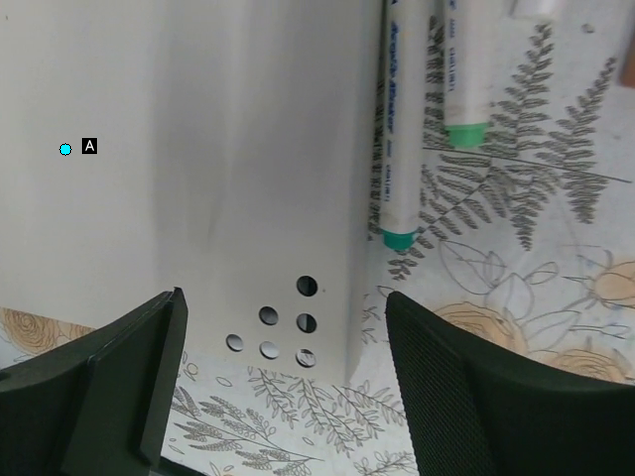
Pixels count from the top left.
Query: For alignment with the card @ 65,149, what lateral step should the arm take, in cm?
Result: 9.2 centimeters to the left
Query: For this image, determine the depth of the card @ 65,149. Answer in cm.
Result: 17.7 centimeters
